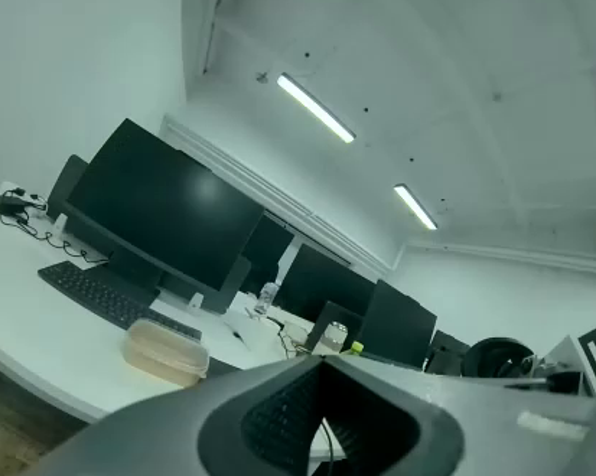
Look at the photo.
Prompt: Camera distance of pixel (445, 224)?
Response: It's 3.53 m away.

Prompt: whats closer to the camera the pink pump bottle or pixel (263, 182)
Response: There isn't a pink pump bottle in this view.

